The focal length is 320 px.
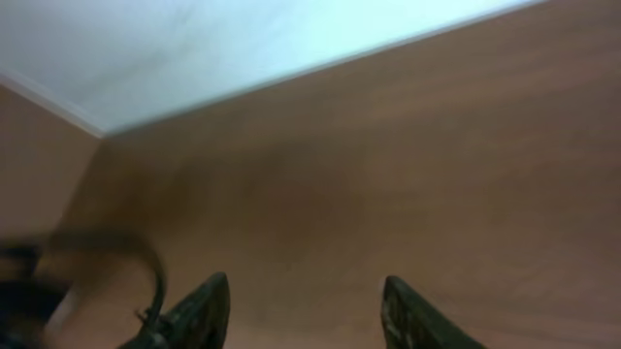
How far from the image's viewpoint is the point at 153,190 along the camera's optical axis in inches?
24.89

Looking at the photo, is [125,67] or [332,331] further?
[125,67]

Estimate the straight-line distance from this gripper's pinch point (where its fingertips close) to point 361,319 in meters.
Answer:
0.269

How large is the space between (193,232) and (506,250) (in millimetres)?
436

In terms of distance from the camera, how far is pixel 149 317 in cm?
46.9

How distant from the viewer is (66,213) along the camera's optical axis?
767mm

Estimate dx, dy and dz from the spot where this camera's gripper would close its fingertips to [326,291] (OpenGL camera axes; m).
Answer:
(0.022, -0.100, -0.267)

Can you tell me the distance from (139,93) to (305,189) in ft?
1.636

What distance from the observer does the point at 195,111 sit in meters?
0.702

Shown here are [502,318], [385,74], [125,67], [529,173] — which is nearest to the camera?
[502,318]

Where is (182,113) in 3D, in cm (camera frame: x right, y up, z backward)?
(-28.8, 13.9, -72.4)

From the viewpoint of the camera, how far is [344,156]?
44.2cm

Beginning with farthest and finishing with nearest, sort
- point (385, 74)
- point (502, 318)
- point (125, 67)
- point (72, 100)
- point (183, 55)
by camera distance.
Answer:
point (72, 100) > point (125, 67) > point (183, 55) > point (385, 74) > point (502, 318)

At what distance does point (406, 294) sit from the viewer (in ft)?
0.254

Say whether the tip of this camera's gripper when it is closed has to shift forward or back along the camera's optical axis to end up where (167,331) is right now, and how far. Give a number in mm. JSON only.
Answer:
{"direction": "back", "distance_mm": 35}

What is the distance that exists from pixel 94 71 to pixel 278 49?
41.8cm

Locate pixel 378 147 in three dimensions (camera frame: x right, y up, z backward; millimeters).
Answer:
(95, 35, -422)

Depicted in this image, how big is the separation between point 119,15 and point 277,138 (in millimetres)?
340

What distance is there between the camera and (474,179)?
0.341m

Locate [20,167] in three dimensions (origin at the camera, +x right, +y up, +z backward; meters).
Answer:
(-0.656, 0.016, -0.713)

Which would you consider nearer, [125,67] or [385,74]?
[385,74]

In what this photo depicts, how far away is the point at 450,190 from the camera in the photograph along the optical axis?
34.9cm

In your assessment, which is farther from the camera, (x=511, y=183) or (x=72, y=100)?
(x=72, y=100)

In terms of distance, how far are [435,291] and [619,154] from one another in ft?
0.697

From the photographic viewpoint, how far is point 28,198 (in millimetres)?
721

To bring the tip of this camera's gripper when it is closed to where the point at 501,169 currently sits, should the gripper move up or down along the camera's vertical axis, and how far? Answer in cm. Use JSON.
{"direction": "up", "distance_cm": 4.0}

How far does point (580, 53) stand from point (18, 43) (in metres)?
0.927
